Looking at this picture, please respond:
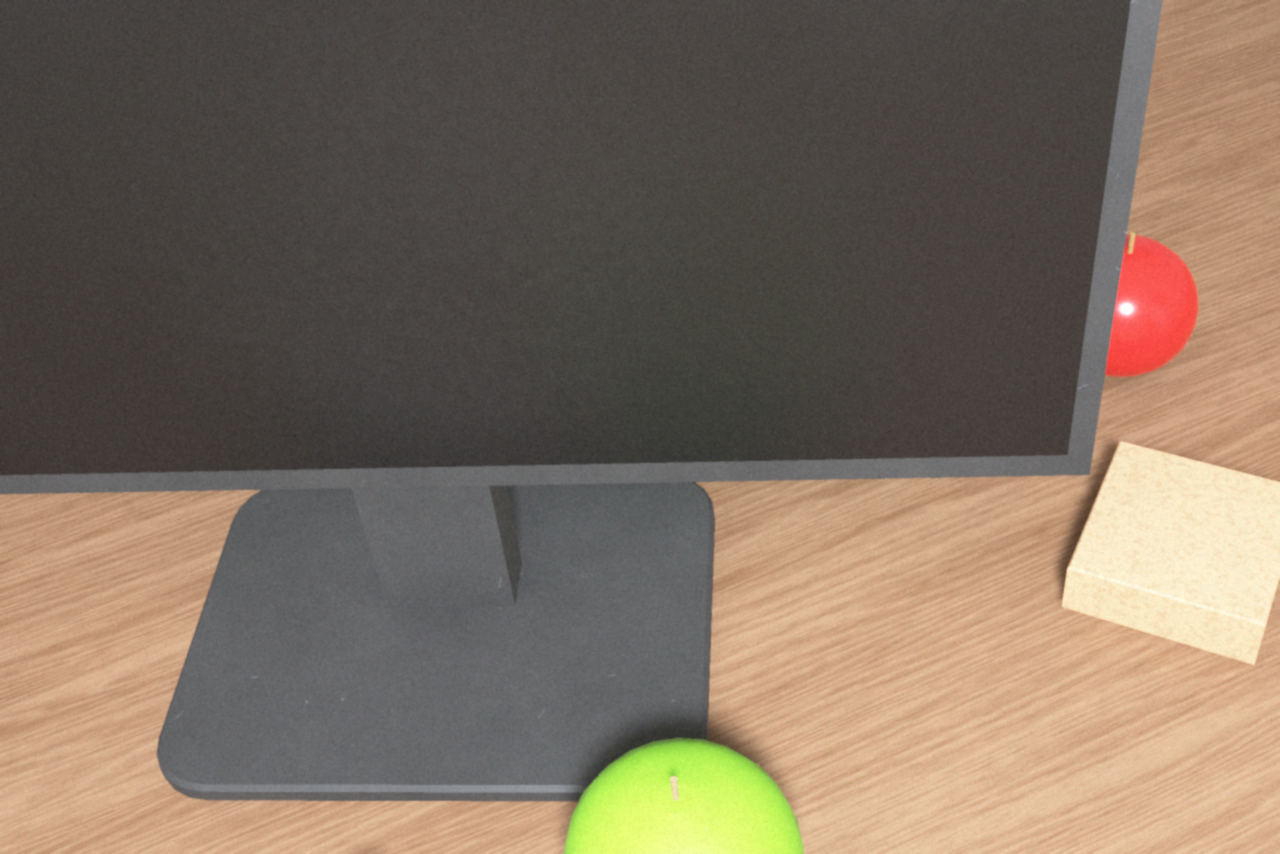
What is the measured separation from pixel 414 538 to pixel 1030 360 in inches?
10.03

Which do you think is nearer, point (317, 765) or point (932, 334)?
point (932, 334)

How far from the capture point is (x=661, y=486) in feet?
2.324

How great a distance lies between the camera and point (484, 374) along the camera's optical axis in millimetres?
561

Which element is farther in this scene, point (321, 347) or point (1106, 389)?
point (1106, 389)

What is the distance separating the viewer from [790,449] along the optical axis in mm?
578

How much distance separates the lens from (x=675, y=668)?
2.077ft

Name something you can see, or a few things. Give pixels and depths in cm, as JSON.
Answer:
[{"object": "box", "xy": [1180, 552], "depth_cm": 63.5}]

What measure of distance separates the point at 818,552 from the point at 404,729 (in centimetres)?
19.3

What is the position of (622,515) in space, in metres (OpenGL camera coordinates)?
(-0.008, -0.039, -0.697)

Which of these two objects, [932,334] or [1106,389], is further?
[1106,389]

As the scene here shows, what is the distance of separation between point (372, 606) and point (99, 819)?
0.136 metres

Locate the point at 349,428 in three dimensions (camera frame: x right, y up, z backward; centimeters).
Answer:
(-10.8, -0.1, -58.4)

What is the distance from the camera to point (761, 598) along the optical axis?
2.194 ft

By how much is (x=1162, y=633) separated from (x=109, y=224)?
429 millimetres

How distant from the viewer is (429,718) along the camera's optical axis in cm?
62.5

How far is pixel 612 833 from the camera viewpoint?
511mm

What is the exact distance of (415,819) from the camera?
60.3 centimetres
